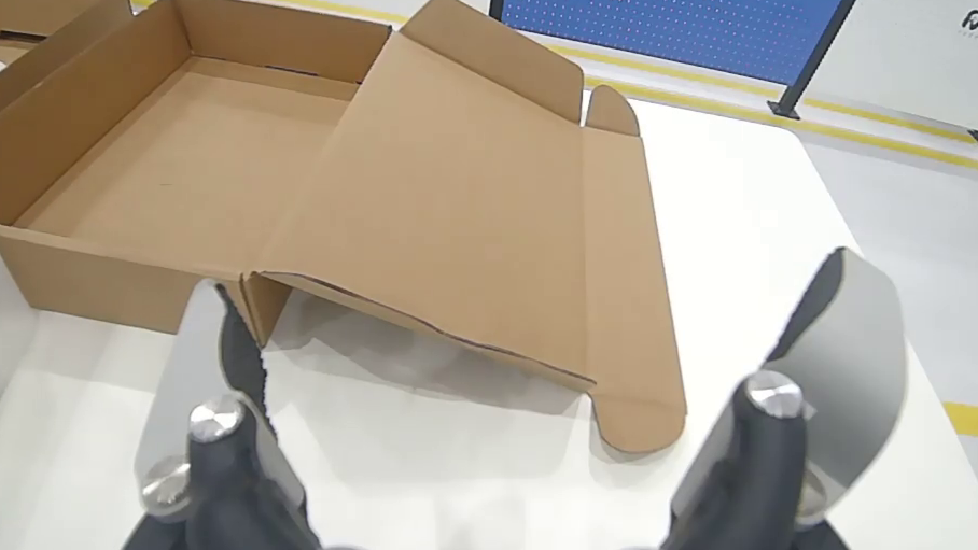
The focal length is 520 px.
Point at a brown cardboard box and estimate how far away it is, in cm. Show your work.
Position in the image: (446, 194)
Edges: (22, 98), (659, 254)
Size in the image = √((659 − 22)² + (254 − 98)²) = 656 px
Actual size ≈ 47.9 cm
Distance from the camera = focal length × actual size / size in the image = 520 × 47.9 / 656 = 38.0 cm
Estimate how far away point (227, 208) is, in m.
0.38
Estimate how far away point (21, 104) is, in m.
0.33
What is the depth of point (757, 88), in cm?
250.4
